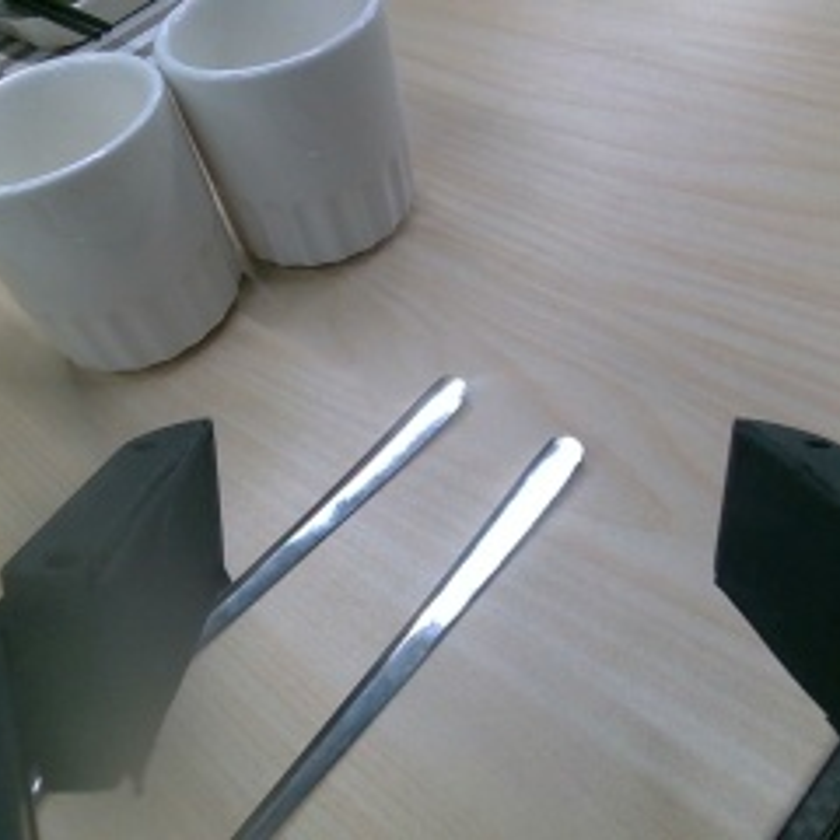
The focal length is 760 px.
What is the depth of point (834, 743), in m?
0.14
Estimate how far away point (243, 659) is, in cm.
16.6
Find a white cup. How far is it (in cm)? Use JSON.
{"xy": [64, 176], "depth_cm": 17.2}
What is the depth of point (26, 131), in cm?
21.1
